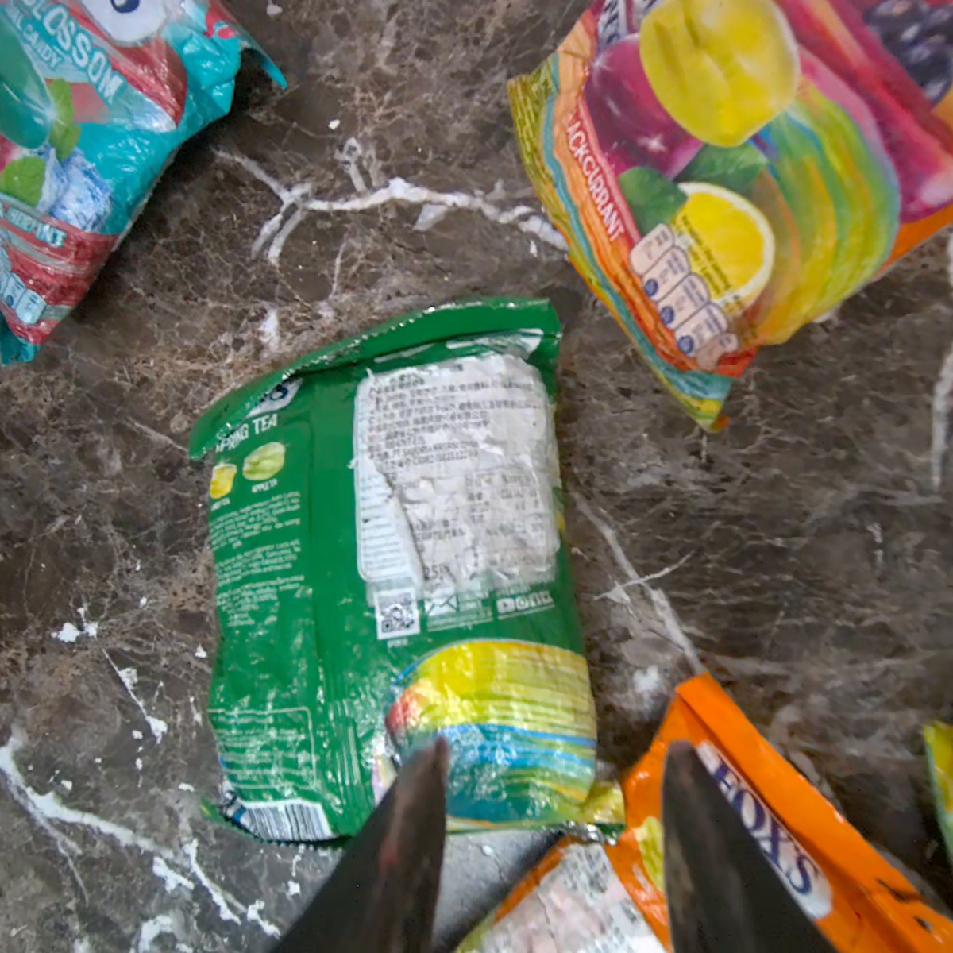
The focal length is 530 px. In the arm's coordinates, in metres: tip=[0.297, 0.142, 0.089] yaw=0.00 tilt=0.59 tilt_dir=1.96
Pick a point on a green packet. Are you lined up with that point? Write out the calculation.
Green packet: at (386, 561)
Spot straight below the gripper: (598, 677)
Gap right in the image ~ -0.055 m
Gap up in the image ~ 0.031 m
Image right, in the arm's axes = (cos(yaw), sin(yaw)) = (cos(0.00), sin(0.00)) = (1.000, 0.000)
Image up, in the arm's axes = (-sin(yaw), cos(yaw)) = (0.000, 1.000)
Move = gap right * image right + gap up * image up = -0.055 * (1.000, 0.000) + 0.031 * (0.000, 1.000) = (-0.055, 0.031) m
Goal = tip + move = (0.297, 0.142) + (-0.055, 0.031) = (0.242, 0.173) m
Distance to move = sqrt((-0.055)**2 + 0.031**2) = 0.063 m
Lined up (within 0.02 m)? 0.063 >= 0.02, so no
